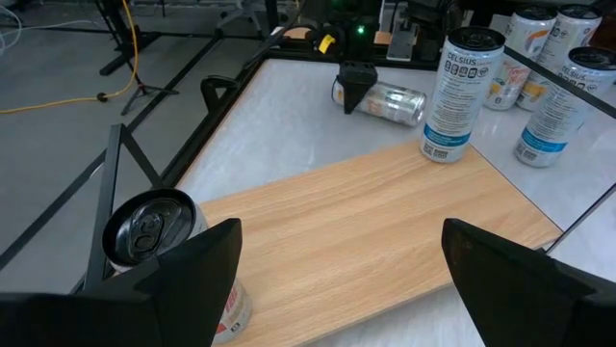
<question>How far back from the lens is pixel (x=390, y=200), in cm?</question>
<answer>Roughly 37.8 cm.</answer>
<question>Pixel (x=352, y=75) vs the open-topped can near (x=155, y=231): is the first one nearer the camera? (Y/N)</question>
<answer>N</answer>
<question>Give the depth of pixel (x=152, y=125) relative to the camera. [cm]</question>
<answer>Looks like 205.1 cm.</answer>
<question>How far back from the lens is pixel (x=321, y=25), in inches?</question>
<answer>Approximately 18.6 in.</answer>
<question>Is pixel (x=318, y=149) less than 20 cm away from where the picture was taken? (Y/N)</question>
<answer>N</answer>
